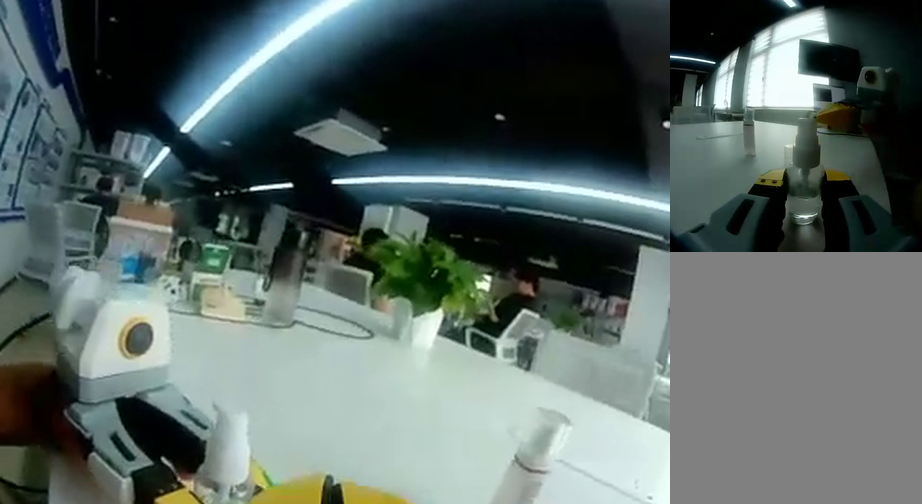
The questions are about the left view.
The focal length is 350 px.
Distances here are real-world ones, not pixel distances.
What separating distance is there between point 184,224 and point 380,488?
19.919ft

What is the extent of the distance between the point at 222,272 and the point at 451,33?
2384 millimetres

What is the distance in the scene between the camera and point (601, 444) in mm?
434

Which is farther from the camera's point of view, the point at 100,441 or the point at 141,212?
the point at 141,212

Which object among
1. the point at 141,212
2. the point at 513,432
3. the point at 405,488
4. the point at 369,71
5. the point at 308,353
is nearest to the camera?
the point at 405,488

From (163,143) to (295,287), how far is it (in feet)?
17.489

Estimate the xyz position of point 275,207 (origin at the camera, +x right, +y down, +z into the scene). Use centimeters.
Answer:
(-97.3, -75.1, 573.4)

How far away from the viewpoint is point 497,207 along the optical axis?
512.1 cm

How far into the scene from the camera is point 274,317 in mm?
826

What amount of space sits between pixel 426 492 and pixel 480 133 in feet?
12.143

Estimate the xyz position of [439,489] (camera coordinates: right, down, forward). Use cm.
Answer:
(10.3, 22.8, 27.1)

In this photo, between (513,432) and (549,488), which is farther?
(513,432)

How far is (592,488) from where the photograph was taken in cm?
28.0

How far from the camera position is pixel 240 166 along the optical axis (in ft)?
18.875

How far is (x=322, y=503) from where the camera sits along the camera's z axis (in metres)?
0.075

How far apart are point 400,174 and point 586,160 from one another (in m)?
2.649

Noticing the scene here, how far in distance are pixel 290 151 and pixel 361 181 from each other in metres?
1.206

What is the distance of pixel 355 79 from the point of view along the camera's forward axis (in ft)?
10.359

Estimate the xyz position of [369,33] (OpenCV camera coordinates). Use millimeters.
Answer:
(255, -1791, 2423)

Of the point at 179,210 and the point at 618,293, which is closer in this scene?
the point at 618,293

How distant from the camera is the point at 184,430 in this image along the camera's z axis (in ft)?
0.602

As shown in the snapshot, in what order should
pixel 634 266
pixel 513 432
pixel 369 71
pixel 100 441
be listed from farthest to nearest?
pixel 634 266, pixel 369 71, pixel 513 432, pixel 100 441

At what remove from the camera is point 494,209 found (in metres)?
5.282
